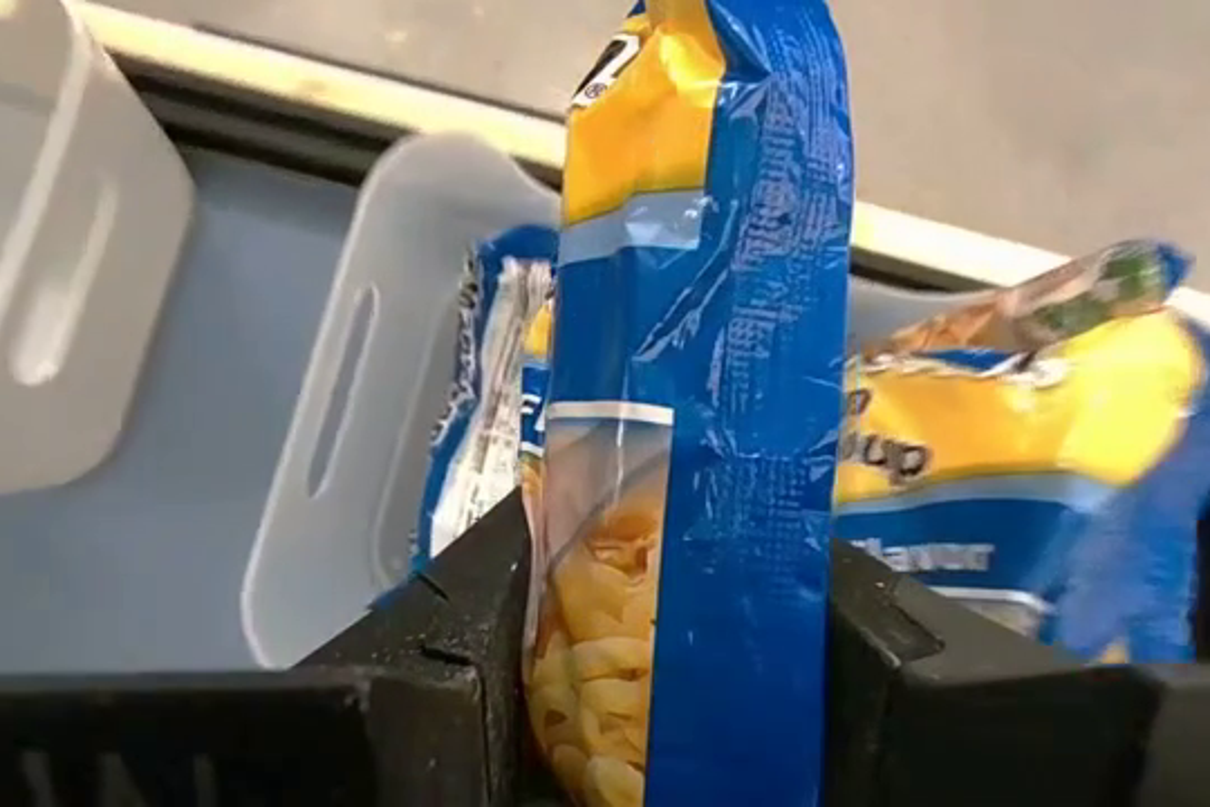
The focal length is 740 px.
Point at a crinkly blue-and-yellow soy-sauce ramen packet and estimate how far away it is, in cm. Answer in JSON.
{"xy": [673, 660], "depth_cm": 6.9}
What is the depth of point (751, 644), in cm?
6.9
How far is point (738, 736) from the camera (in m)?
0.069
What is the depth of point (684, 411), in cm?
7.0
